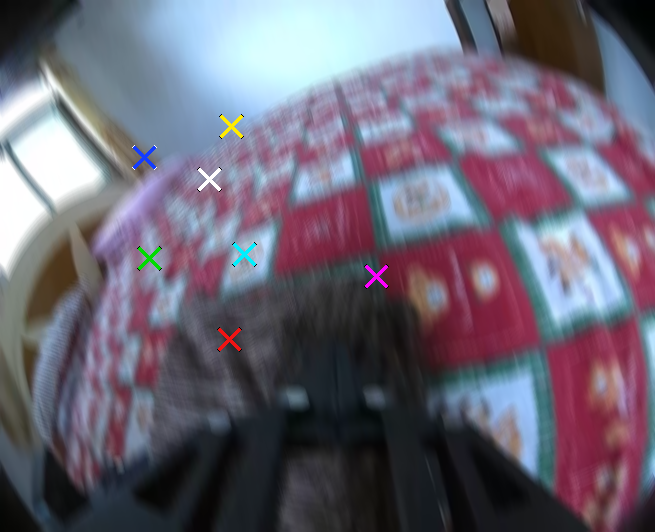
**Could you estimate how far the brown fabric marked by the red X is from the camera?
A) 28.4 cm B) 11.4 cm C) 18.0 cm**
C

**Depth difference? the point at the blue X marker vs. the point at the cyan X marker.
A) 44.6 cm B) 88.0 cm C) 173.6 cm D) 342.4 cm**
B

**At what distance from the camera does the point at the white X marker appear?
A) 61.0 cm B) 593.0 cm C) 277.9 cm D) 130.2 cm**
A

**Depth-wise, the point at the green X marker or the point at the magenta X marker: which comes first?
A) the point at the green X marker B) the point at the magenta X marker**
B

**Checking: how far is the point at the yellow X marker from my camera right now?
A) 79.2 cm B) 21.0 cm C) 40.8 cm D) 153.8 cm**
D

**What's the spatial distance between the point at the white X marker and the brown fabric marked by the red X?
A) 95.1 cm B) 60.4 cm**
B

